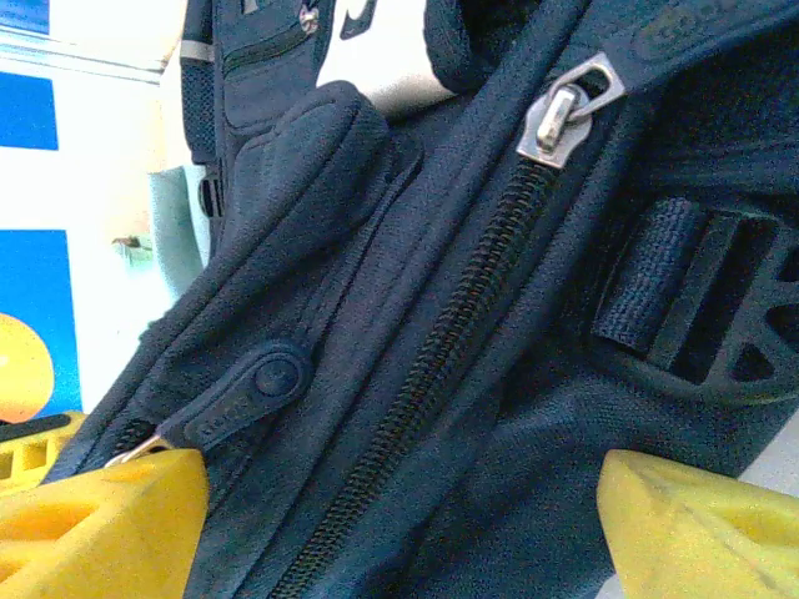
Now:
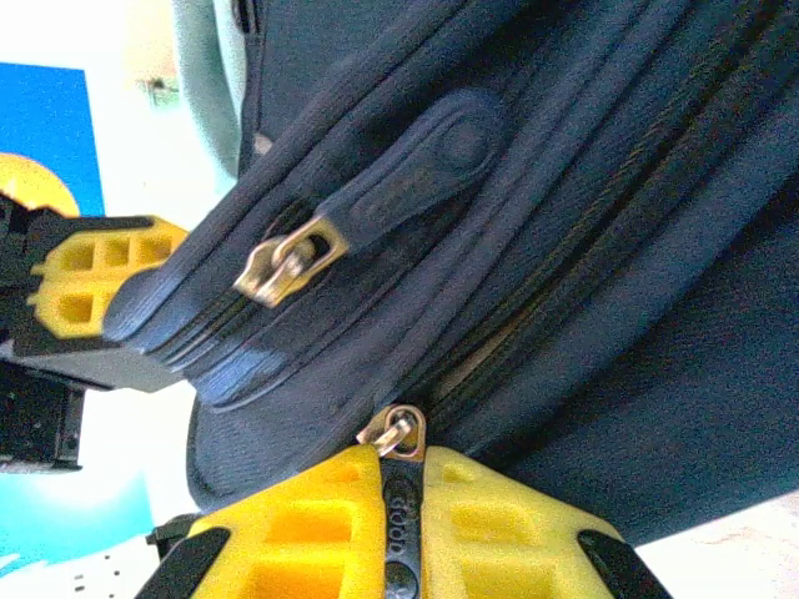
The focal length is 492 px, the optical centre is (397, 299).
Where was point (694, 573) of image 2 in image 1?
out of view
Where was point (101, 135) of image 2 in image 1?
[81, 289]
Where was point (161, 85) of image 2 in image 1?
[137, 244]
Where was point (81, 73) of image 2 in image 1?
[64, 233]
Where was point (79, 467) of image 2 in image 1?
out of view
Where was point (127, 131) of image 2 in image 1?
[106, 284]
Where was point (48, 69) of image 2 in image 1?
[33, 236]
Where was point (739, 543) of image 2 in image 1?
out of view
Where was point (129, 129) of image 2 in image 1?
[107, 281]
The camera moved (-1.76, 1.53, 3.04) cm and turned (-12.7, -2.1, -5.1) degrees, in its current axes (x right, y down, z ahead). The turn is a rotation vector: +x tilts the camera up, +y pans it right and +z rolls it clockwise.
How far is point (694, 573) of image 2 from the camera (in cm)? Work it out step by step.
In image 1: out of view, so can't triangulate
Estimated depth: about 15.8 cm
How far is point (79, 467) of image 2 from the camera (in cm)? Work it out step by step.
In image 1: out of view, so can't triangulate
Estimated depth: about 19.1 cm
